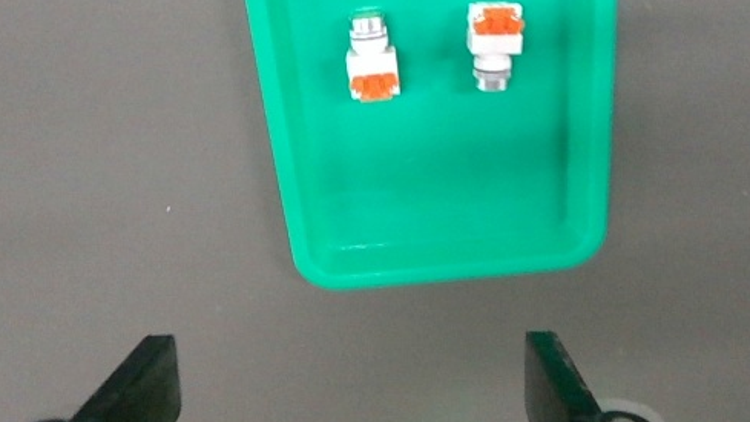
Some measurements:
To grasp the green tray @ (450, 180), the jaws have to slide right.
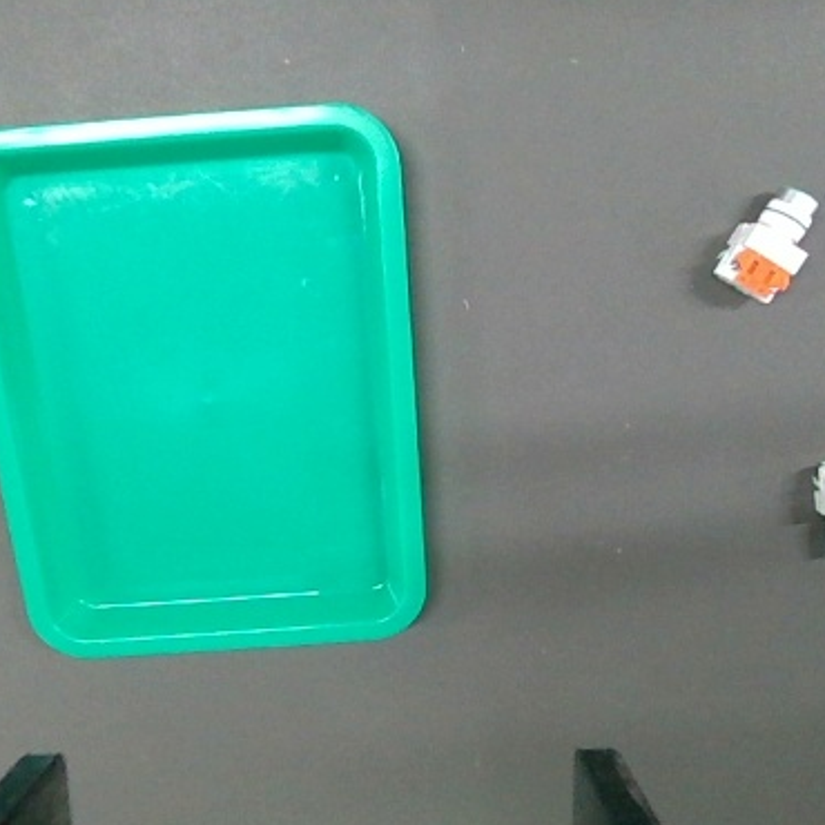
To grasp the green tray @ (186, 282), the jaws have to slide left.
